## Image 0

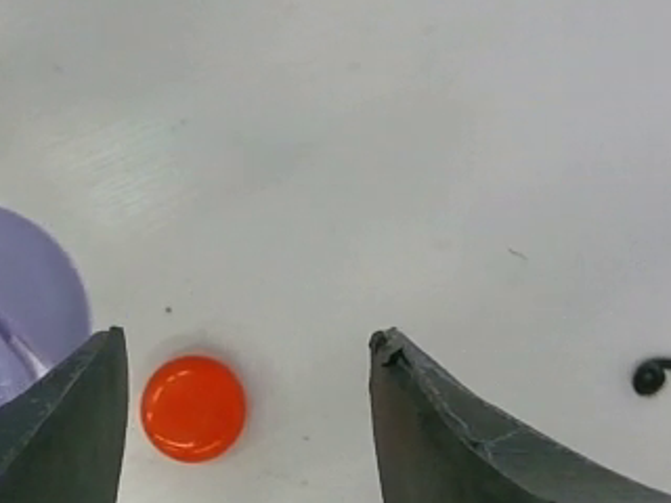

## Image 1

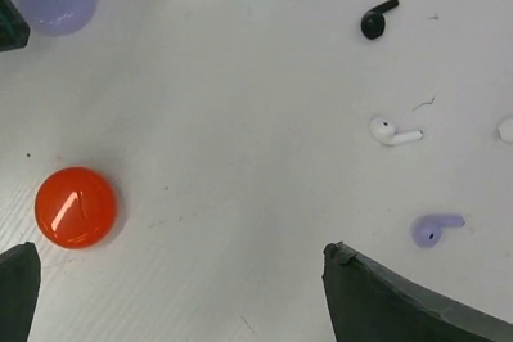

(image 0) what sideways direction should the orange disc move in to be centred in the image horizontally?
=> right
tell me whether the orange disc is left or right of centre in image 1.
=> left
